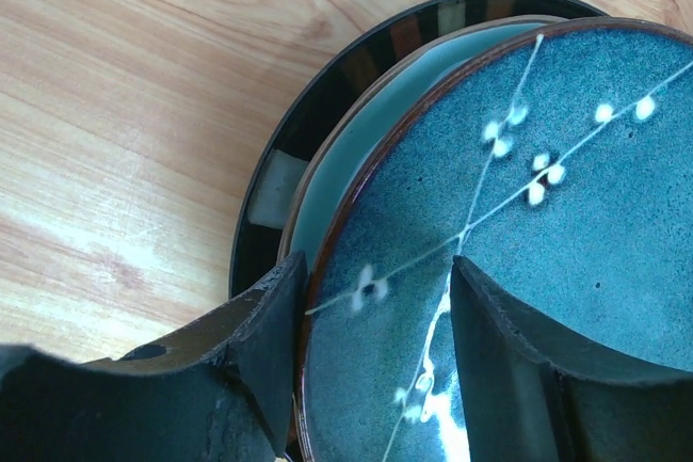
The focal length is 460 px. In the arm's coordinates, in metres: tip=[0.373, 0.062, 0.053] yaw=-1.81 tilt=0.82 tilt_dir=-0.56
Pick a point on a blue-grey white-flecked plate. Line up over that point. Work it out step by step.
Blue-grey white-flecked plate: at (584, 163)
Where the gripper would land: (380, 264)
Gap right in the image ~ 0.067 m
Gap up in the image ~ 0.034 m
Image right, in the arm's axes = (cos(yaw), sin(yaw)) = (cos(-1.81), sin(-1.81)) = (-0.237, -0.972)
Image up, in the arm's axes = (-sin(yaw), cos(yaw)) = (0.972, -0.237)
Move = gap right * image right + gap up * image up = 0.067 * (-0.237, -0.972) + 0.034 * (0.972, -0.237) = (0.017, -0.073) m
Goal = tip + move = (0.373, 0.062) + (0.017, -0.073) = (0.390, -0.011) m
Length of the move = sqrt(0.017**2 + (-0.073)**2) = 0.075 m
Lined up already (within 0.02 m)? 0.075 >= 0.02, so no
